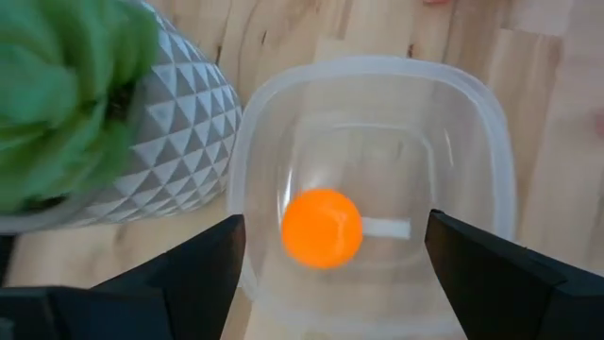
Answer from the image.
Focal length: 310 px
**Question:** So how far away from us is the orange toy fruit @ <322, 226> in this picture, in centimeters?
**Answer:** 18.3 centimeters

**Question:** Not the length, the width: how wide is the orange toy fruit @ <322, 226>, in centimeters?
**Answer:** 5.0 centimeters

